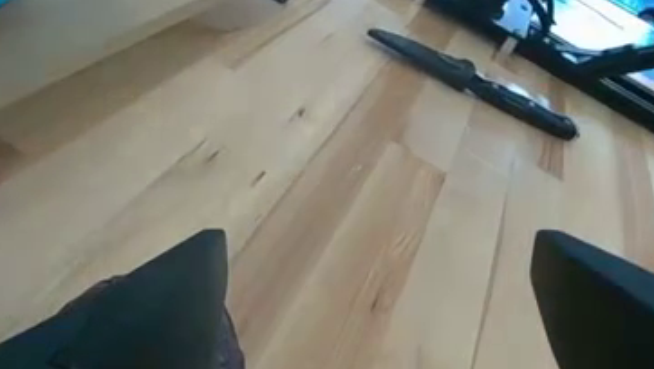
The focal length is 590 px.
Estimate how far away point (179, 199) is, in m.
0.28
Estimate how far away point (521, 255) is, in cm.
36.0
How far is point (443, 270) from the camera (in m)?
0.32
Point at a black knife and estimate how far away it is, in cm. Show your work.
Position in the image: (448, 67)
Edges: (370, 29), (577, 132)
Size in pixels = sqrt((577 - 370)**2 + (132 - 29)**2) = 231 px
Real size ~ 20.3 cm
Distance = focal length * real size / size in pixels = 590 * 20.3 / 231 = 51.8 cm
